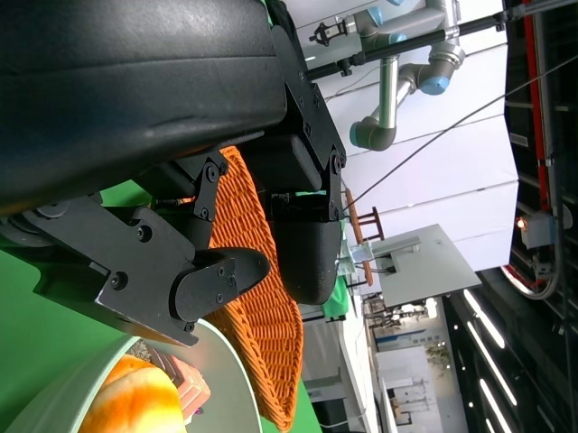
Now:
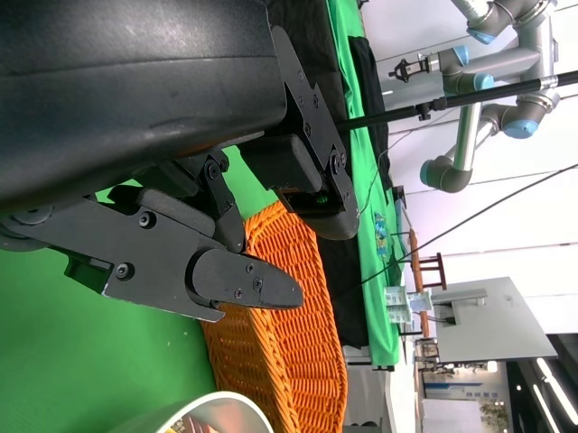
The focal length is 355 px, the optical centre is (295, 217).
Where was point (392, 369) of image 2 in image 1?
[343, 318]
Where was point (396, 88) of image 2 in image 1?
[317, 54]
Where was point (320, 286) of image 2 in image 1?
[265, 235]
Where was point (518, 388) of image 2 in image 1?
[455, 327]
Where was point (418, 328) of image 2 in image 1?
[363, 278]
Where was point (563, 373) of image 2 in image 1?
[489, 307]
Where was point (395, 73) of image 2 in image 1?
[315, 37]
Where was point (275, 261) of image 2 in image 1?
[217, 216]
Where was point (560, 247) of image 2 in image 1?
[477, 193]
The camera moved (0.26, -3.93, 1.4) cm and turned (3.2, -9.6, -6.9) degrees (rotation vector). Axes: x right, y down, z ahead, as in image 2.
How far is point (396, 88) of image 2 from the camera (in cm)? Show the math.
Same point in image 1: (317, 54)
Lens distortion: small
Without the rotation = (317, 54) rotated by (-3.2, 9.6, 6.9) degrees = (395, 80)
Shift in y = 80 - 88 = -8 px, too small to triangulate
Depth by eye ≈ 143.9 cm
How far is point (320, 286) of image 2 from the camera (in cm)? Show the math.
Same point in image 1: (265, 235)
Lens distortion: small
Without the rotation = (265, 235) rotated by (-3.2, 9.6, 6.9) degrees = (321, 255)
Shift in y = 255 - 286 = -31 px
Pixels from centre = 255 - 217 = 38 px
Depth = (focal length * move down - pixels from centre * move ahead) / shift = (355 * (-3.93) - 38 * 1.4) / (-31) = (-1395.15 - 53.2) / (-31) = -1448.35 / (-31) = 46.7 cm
